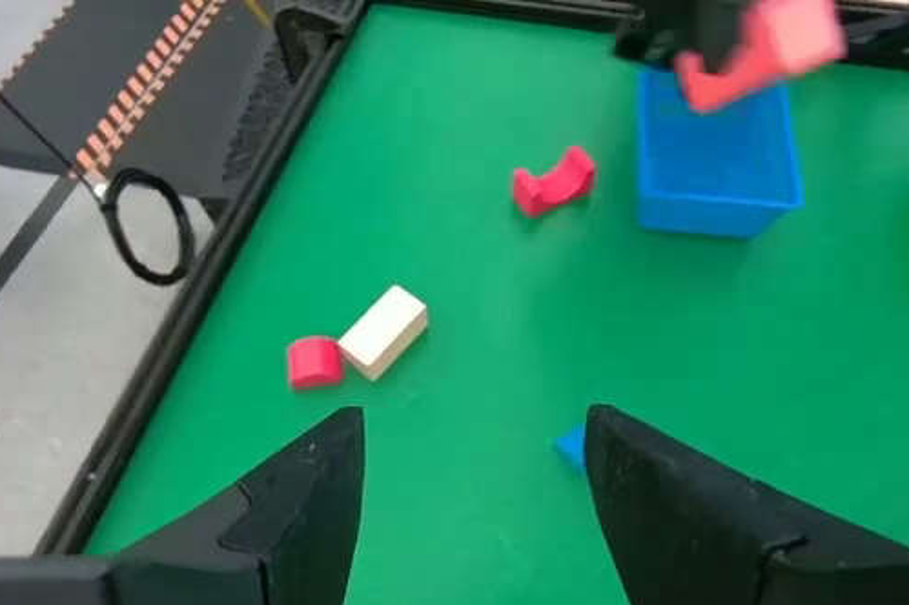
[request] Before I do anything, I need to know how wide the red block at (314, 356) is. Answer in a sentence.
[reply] I'd say 3.8 cm.
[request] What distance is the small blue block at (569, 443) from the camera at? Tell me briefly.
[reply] 38.7 cm or so.
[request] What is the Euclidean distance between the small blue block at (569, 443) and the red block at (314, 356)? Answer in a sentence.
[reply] That's roughly 18.4 cm.
